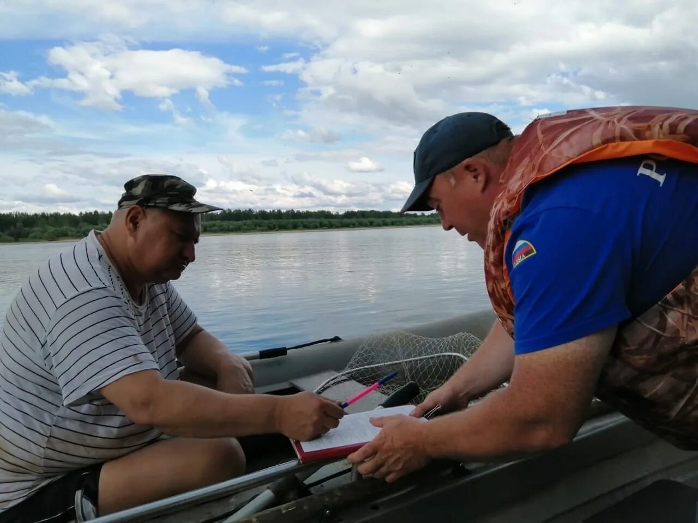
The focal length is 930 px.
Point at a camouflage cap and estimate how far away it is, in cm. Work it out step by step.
Location: (162, 194)
Endpoints: (124, 187), (221, 209)
Apparent size = sqrt((221 - 124)^2 + (209 - 187)^2) = 99 px
True size ≈ 21.2 cm
Depth = focal length * true size / apparent size = 930 * 21.2 / 99 = 199.2 cm
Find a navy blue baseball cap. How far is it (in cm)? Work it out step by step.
Location: (451, 150)
Endpoints: (400, 211), (491, 115)
Apparent size = sqrt((491 - 400)^2 + (211 - 115)^2) = 132 px
True size ≈ 24.4 cm
Depth = focal length * true size / apparent size = 930 * 24.4 / 132 = 171.9 cm
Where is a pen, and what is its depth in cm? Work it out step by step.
Location: (369, 389)
Endpoints: (342, 406), (396, 371)
Apparent size = sqrt((396 - 342)^2 + (406 - 371)^2) = 64 px
True size ≈ 14.3 cm
Depth = focal length * true size / apparent size = 930 * 14.3 / 64 = 207.8 cm
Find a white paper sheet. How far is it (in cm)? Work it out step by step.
Location: (354, 429)
Endpoints: (304, 450), (413, 405)
Apparent size = sqrt((413 - 304)^2 + (450 - 405)^2) = 118 px
True size ≈ 23.3 cm
Depth = focal length * true size / apparent size = 930 * 23.3 / 118 = 183.6 cm
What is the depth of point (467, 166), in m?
1.691
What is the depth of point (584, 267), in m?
1.400
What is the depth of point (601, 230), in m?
1.405
